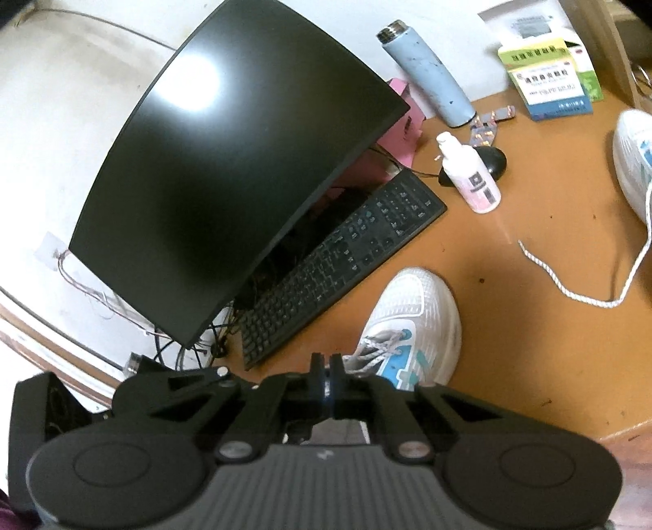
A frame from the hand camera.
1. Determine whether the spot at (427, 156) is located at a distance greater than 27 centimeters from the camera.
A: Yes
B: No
A: Yes
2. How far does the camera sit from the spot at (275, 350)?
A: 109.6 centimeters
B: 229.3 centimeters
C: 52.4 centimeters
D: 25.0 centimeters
C: 52.4 centimeters
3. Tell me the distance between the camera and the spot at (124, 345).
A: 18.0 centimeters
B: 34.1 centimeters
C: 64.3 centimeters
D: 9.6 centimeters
C: 64.3 centimeters
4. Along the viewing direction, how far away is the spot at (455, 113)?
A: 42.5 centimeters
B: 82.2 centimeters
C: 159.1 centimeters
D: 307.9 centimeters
A: 42.5 centimeters
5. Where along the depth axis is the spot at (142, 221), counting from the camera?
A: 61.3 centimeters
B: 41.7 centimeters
B: 41.7 centimeters
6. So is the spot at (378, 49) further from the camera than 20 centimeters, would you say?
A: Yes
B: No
A: Yes
